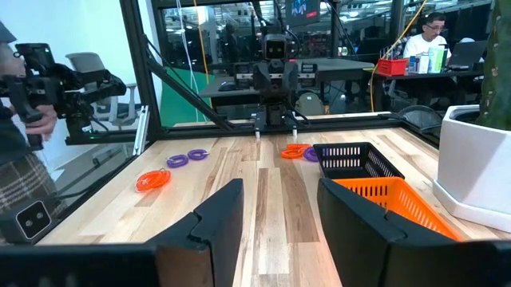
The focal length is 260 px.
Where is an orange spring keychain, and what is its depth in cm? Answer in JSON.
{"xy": [155, 178], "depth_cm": 53.4}
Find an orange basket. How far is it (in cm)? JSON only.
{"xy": [387, 190], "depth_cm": 36.4}
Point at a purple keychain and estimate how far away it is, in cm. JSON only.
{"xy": [307, 156], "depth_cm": 59.3}
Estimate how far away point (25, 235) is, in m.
0.358
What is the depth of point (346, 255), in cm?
8.0
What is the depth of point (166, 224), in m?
0.396
